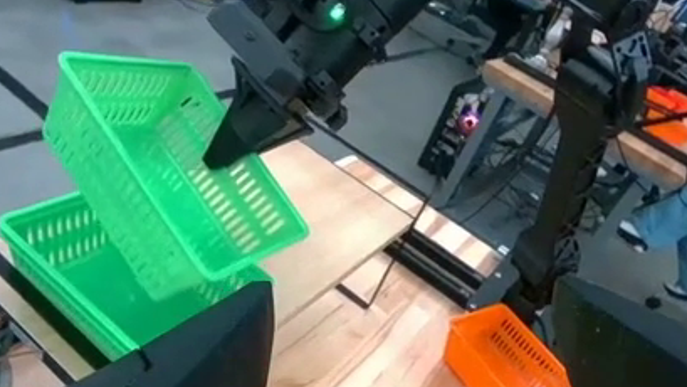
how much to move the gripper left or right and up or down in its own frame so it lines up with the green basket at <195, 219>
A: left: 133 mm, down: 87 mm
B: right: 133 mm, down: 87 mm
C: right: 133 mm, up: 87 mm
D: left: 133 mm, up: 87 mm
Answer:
A: left: 133 mm, down: 87 mm
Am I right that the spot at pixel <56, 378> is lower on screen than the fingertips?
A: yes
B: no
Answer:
A: yes
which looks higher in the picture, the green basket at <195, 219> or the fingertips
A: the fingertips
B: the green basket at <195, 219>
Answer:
B: the green basket at <195, 219>
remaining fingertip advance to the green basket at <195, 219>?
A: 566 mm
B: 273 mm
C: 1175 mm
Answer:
B: 273 mm
